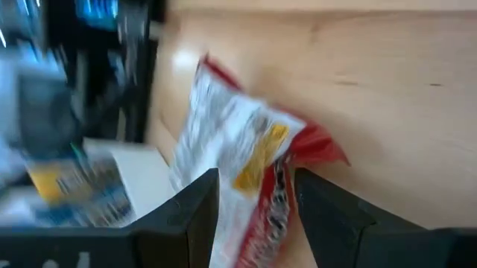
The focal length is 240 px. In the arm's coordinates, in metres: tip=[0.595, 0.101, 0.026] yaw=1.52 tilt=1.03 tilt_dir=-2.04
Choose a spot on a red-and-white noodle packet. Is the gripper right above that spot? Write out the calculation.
Red-and-white noodle packet: at (244, 138)
Going straight down, the gripper lands at: (264, 176)
Offset right in the picture ≈ -0.014 m
Offset up in the picture ≈ 0.017 m
Picture right, in the arm's axes = (cos(yaw), sin(yaw)) = (cos(1.52), sin(1.52)) = (0.051, 0.999)
Picture up, in the arm's axes = (-sin(yaw), cos(yaw)) = (-0.999, 0.051)
Move = offset right × picture right + offset up × picture up = -0.014 × (0.051, 0.999) + 0.017 × (-0.999, 0.051) = (-0.018, -0.013) m
Target = tip + move = (0.595, 0.101) + (-0.018, -0.013) = (0.577, 0.088) m
Length of the move = √((-0.018)² + (-0.013)²) = 0.022 m
Lined up (within 0.02 m)? 0.022 ≥ 0.02, so no
